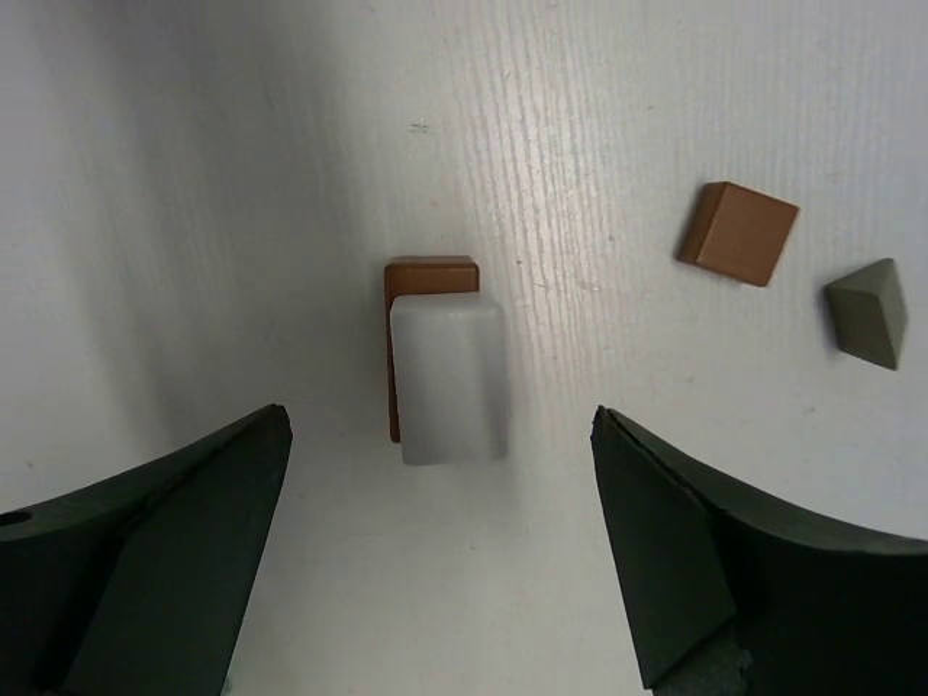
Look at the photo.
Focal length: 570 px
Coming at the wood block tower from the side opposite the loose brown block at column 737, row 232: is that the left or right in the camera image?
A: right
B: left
B
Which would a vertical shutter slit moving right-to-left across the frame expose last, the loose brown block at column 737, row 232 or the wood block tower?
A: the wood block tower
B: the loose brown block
A
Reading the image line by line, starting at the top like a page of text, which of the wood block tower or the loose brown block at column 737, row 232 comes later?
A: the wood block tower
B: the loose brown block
A
